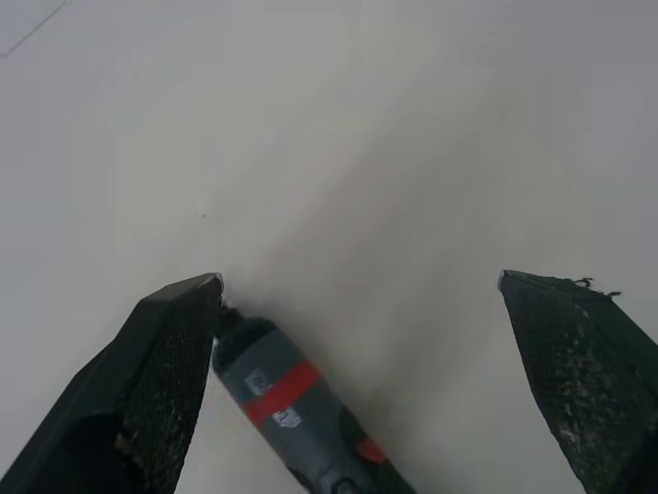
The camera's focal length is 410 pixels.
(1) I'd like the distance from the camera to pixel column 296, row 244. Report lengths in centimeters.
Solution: Roughly 20.2 cm from the viewpoint.
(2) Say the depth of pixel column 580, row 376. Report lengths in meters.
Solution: Pixel column 580, row 376 sits about 0.070 m away.
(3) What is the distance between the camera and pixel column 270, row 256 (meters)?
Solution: Maybe 0.202 m.
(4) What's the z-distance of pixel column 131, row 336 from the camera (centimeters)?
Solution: I'd estimate 6.6 cm.
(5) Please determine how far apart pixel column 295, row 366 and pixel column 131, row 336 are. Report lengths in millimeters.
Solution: Straight line: 107 mm.
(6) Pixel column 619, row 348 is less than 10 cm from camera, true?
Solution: yes
